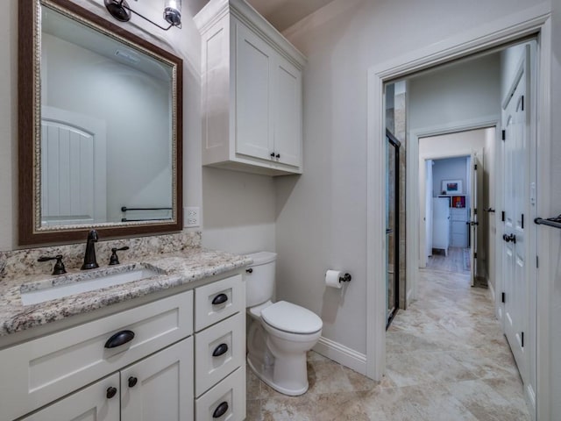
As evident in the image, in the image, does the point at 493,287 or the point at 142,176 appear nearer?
the point at 142,176

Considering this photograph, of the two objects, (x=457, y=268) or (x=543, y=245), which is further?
(x=457, y=268)

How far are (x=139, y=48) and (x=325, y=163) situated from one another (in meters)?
1.35

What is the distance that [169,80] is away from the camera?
144 cm

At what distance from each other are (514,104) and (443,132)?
1.00 m

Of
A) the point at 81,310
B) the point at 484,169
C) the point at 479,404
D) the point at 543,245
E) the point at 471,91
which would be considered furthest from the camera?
the point at 484,169

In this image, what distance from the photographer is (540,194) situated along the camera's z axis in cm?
114

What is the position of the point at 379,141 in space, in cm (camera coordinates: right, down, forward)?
(66, -46, 160)

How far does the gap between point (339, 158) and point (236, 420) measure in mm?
1679

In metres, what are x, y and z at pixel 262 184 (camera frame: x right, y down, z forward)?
(-0.15, -0.22, 2.06)

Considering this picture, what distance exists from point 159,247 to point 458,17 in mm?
2089

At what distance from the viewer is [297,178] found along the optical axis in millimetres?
2033

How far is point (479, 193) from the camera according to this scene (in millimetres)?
3639

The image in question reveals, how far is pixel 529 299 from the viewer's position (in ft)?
4.20

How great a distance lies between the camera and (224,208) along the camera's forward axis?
177 cm

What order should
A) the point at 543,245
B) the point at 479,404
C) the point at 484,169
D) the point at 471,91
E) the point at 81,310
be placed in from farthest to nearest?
1. the point at 484,169
2. the point at 471,91
3. the point at 479,404
4. the point at 543,245
5. the point at 81,310

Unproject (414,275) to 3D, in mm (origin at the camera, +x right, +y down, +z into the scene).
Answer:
(1634, 798, 2932)

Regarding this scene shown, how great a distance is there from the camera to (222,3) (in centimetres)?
137

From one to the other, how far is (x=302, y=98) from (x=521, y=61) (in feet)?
4.72

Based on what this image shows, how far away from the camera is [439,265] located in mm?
4551

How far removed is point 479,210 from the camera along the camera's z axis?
3.64m

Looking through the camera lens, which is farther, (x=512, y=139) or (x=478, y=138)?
(x=478, y=138)

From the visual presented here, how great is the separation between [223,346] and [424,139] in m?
4.54
